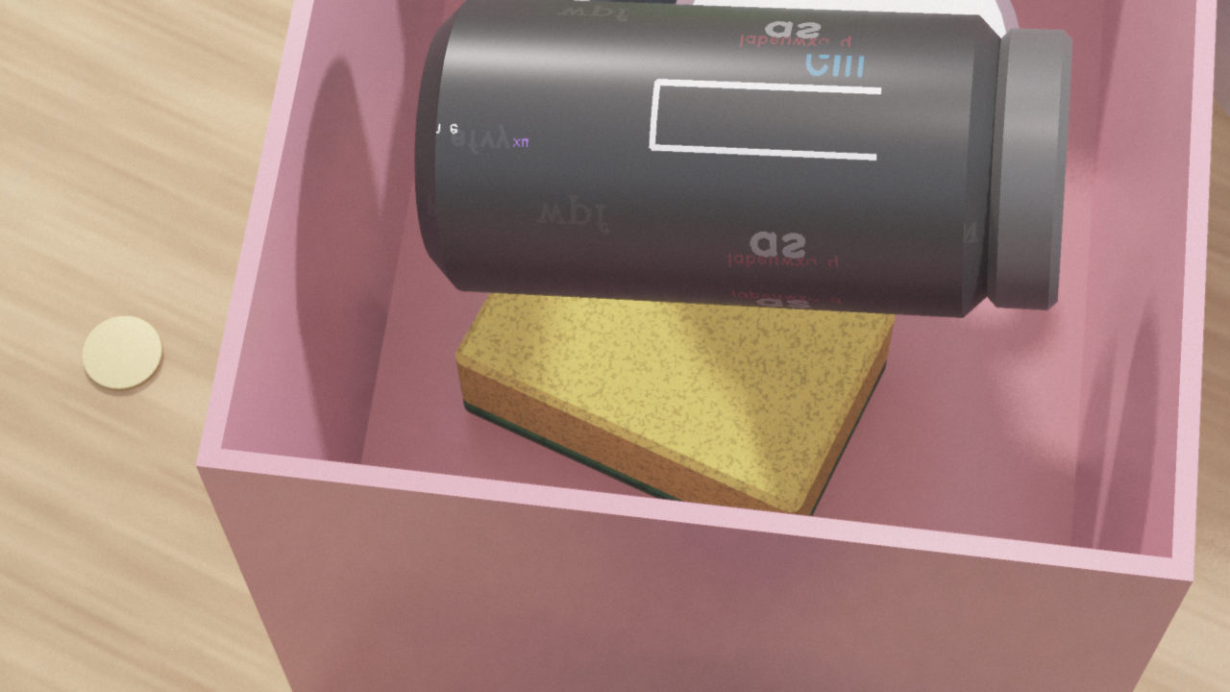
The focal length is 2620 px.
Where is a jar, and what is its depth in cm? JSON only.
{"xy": [744, 156], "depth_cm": 54.4}
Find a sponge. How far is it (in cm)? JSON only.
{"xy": [679, 391], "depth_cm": 67.5}
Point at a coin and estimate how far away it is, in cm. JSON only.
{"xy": [122, 353], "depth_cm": 72.6}
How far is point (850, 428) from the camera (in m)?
0.695
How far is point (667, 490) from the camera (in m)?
0.690
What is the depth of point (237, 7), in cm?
77.5
